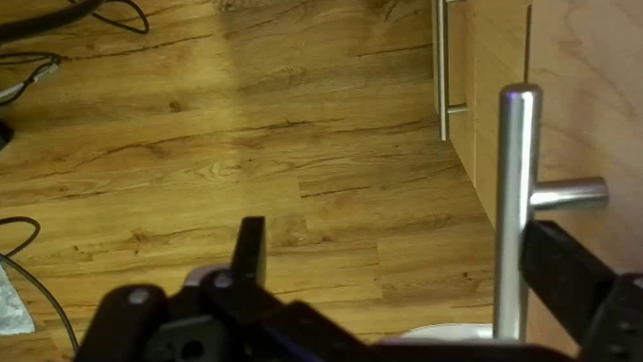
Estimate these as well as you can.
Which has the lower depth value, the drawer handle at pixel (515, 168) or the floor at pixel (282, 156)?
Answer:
the drawer handle
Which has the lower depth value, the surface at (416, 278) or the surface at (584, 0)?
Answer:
the surface at (584, 0)
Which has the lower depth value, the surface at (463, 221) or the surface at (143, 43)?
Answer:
the surface at (143, 43)
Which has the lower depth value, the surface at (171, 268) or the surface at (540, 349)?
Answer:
the surface at (540, 349)
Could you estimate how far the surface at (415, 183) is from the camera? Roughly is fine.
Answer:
39 inches
